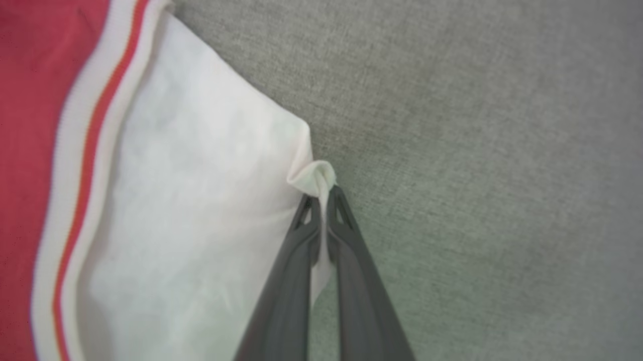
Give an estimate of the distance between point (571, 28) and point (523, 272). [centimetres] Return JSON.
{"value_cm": 11.3}

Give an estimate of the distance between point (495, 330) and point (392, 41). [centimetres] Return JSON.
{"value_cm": 14.3}

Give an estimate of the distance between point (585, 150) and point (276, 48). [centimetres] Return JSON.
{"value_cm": 14.5}

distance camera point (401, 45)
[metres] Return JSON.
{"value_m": 0.093}

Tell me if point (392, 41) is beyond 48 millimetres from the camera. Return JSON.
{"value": true}

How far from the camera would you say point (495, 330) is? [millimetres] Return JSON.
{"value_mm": 115}

